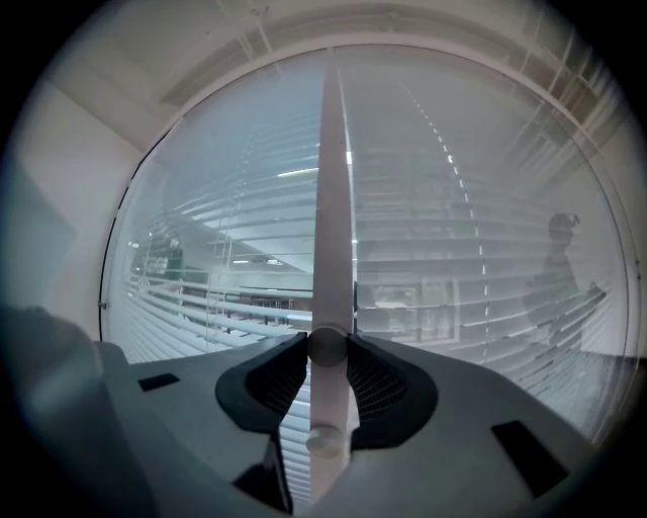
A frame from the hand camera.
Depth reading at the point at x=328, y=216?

125 millimetres

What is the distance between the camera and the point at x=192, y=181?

247 millimetres

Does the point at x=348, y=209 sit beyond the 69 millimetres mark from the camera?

yes

